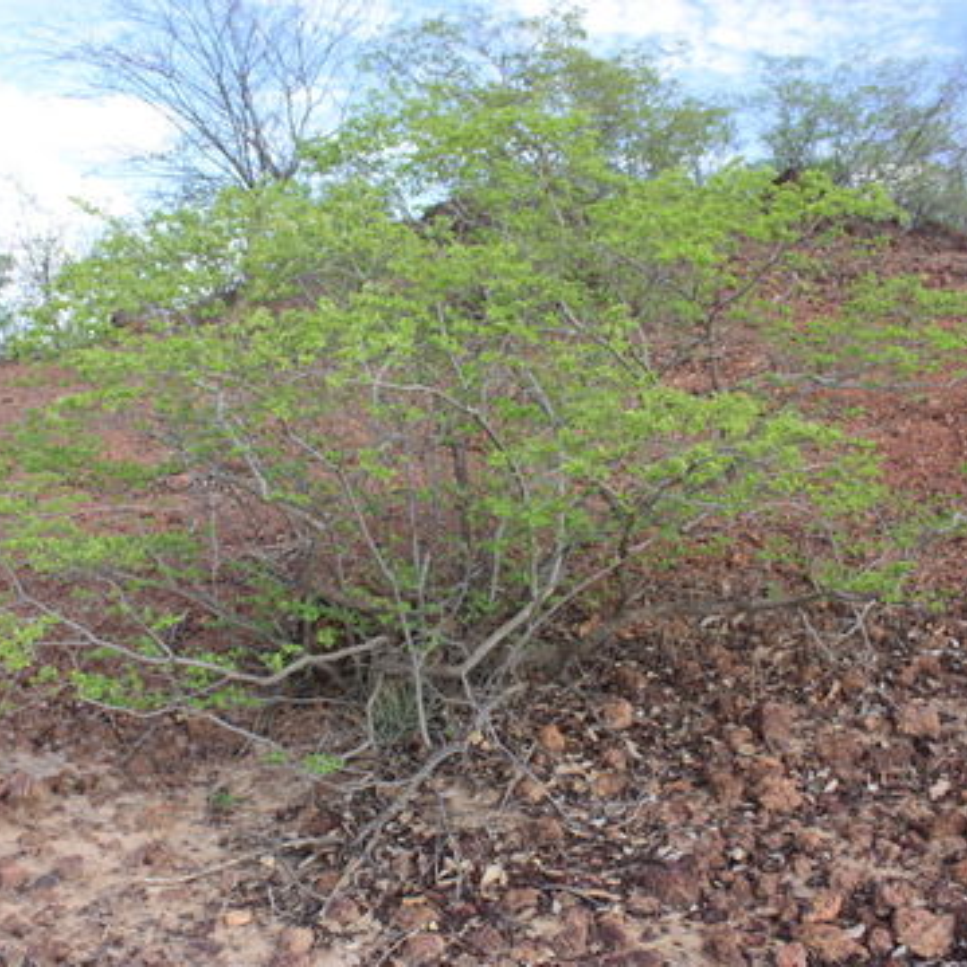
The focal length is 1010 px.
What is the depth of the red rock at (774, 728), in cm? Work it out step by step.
Edge pixels: (776, 702), (776, 749)
Physical span ≈ 18.9 cm
Span in the image = 749 - 702 = 47 px
Depth = focal length × physical span / span in the image = 1010 × 18.9 / 47 = 406.1 cm
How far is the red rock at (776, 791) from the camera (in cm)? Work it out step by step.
Edge pixels: (756, 795), (801, 795)
Physical span ≈ 16.3 cm
Span in the image = 801 - 756 = 45 px
Depth = focal length × physical span / span in the image = 1010 × 16.3 / 45 = 365.8 cm
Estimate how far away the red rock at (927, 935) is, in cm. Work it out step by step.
Edge pixels: (892, 927), (955, 927)
Physical span ≈ 18.2 cm
Span in the image = 955 - 892 = 63 px
Depth = focal length × physical span / span in the image = 1010 × 18.2 / 63 = 291.8 cm
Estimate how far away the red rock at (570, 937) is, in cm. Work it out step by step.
Edge pixels: (580, 907), (567, 960)
Physical span ≈ 16.7 cm
Span in the image = √((580 - 567)² + (960 - 907)²) = 55 px
Depth = focal length × physical span / span in the image = 1010 × 16.7 / 55 = 306.7 cm
